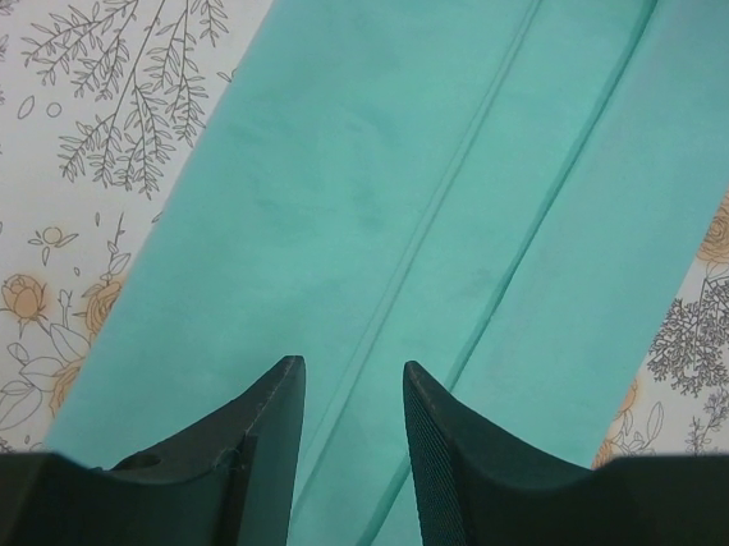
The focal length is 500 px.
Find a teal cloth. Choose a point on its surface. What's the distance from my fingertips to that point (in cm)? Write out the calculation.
Where the fingertips would meet: at (349, 369), depth ≈ 14.9 cm
Teal cloth: at (471, 188), depth ≈ 24.7 cm
Forward = object depth - fingertip depth = 24.7 - 14.9 = 9.8 cm
Right of the fingertips ≈ 5.9 cm
Down from the fingertips ≈ -7.7 cm
Distance = √(forward² + right² + down²) = √(9.8² + 5.9² + (-7.7)²) = 13.8 cm
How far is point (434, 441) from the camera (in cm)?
9.0
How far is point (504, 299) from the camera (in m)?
0.249
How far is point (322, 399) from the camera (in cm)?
23.8
